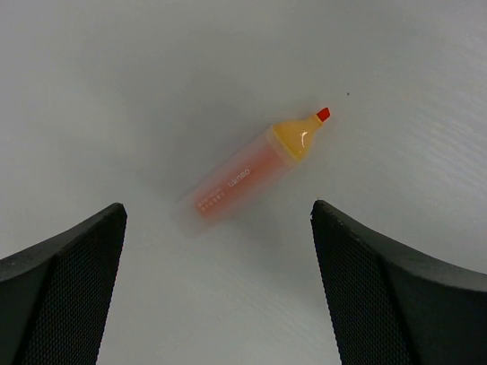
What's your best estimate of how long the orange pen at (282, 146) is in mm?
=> Approx. 107 mm.
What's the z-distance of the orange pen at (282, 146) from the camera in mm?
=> Approx. 176 mm.
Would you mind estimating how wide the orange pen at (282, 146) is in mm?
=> Approx. 23 mm.
